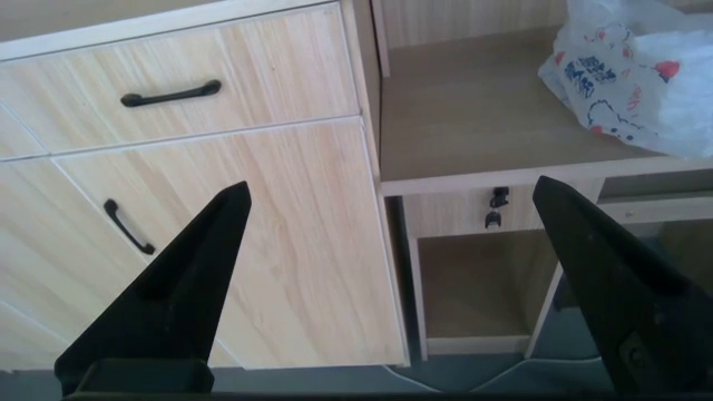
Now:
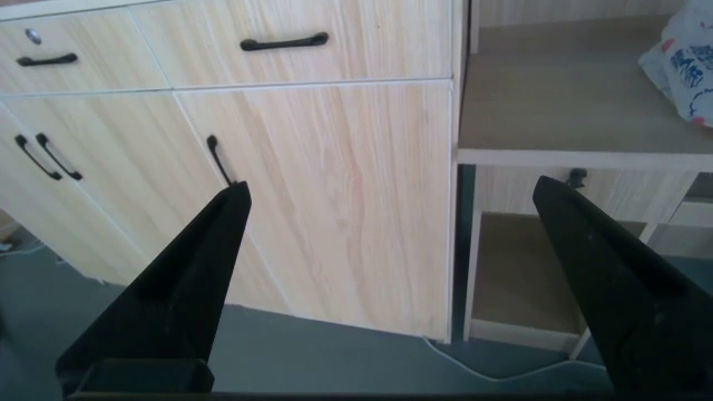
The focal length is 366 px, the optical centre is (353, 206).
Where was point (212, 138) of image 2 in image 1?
[110, 203]
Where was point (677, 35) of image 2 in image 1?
[566, 47]
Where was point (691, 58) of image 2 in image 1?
[581, 70]
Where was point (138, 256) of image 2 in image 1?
[50, 337]
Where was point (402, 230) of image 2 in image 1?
[339, 267]
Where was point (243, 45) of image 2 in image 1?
[125, 100]
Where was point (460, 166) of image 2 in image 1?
[387, 199]
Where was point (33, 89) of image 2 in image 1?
out of view
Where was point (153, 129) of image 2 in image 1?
[36, 201]
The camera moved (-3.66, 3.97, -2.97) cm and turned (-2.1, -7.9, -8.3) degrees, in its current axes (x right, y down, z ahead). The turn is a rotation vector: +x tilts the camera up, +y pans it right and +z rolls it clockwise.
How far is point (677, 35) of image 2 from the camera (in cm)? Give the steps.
Same point in image 1: (566, 47)
Lens distortion: too large to triangulate
Depth: about 46.1 cm
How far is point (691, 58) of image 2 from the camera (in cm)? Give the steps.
Same point in image 1: (581, 70)
Lens distortion: too large to triangulate
Depth: about 44.2 cm
